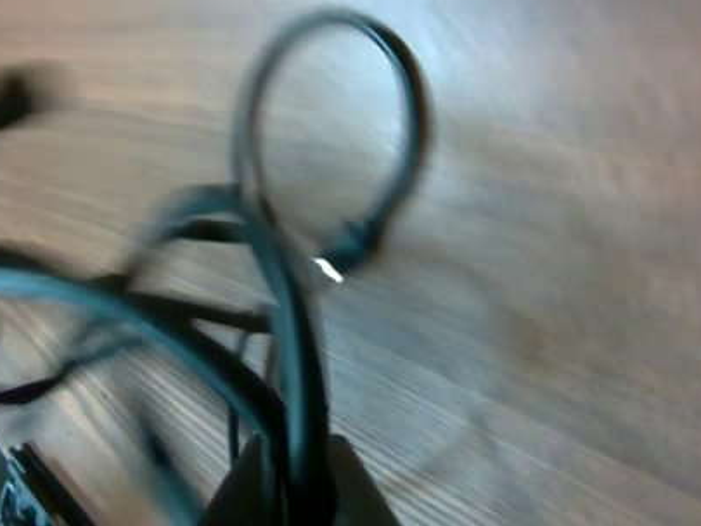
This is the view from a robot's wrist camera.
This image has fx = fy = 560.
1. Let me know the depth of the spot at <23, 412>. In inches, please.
Looks like 21.7 in.
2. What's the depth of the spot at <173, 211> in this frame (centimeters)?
About 32.3 cm.
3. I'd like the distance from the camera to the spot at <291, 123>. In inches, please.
Its depth is about 10.1 in.
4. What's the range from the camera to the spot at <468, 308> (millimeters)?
About 212 mm.
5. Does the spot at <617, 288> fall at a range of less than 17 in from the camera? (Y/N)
Y
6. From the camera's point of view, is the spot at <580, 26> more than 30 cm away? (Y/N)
N
